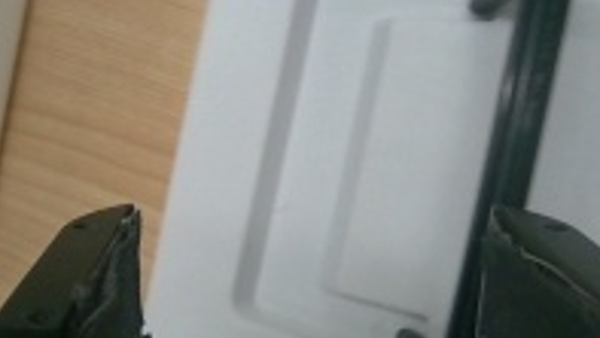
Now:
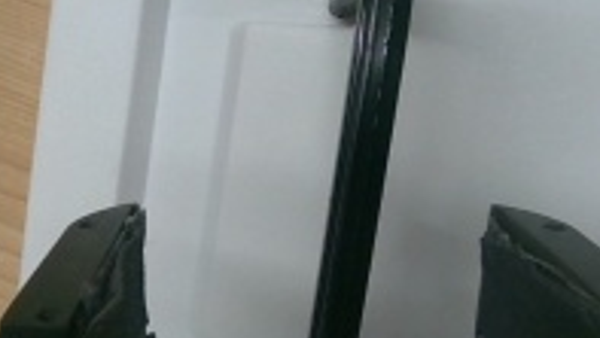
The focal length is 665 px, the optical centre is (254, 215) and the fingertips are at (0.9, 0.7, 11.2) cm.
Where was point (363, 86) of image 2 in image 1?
[522, 71]
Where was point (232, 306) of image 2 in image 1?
[365, 266]
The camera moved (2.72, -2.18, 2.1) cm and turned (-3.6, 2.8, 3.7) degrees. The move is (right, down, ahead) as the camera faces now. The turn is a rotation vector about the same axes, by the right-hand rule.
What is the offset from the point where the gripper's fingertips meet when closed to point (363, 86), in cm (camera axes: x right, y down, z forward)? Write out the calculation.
Match in image 1: (522, 71)
Lens distortion: small
Corrected for the turn = (522, 71) rotated by (3.6, -2.8, -3.7) degrees = (478, 14)
Disparity in x = 478 - 363 = 115 px
Pixels from centre = 478 - 254 = 224 px
Depth = (focal length × move right - pixels from centre × move ahead) / disparity = (665 × 2.72 - 224 × 2.1) / 115 = (1808.8 - 470.4) / 115 = 1338.4 / 115 = 11.6 cm
Right of the camera = (x - centre x) × depth / focal length = (363 - 254) × 11.6 / 665 = 1.9 cm
Down from the camera = (y - centre y) × depth / focal length = (86 - 215) × 11.6 / 665 = -2.3 cm
From the fingertips = (right, down, depth) - fingertips = (1.9, -2.3, 11.6) - (0.9, 0.7, 11.2) = (1.0, -3.0, 0.4) cm
Would the fingertips close on that exact spot? no
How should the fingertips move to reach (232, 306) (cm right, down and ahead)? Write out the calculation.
Match in image 1: (365, 266)
Lens distortion: small
Corrected for the turn = (365, 266) rotated by (3.6, -2.8, -3.7) degrees = (333, 218)
Disparity in x = 333 - 232 = 101 px
Pixels from centre = 333 - 254 = 79 px
Depth = (focal length × move right - pixels from centre × move ahead) / disparity = (665 × 2.72 - 79 × 2.1) / 101 = (1808.8 - 165.9) / 101 = 1642.9 / 101 = 16.3 cm
Right of the camera = (x - centre x) × depth / focal length = (232 - 254) × 16.3 / 665 = -0.5 cm
Down from the camera = (y - centre y) × depth / focal length = (306 - 215) × 16.3 / 665 = 2.2 cm
From the fingertips = (right, down, depth) - fingertips = (-0.5, 2.2, 16.3) - (0.9, 0.7, 11.2) = (-1.4, 1.5, 5.1) cm
Would the fingertips close on that exact spot? no
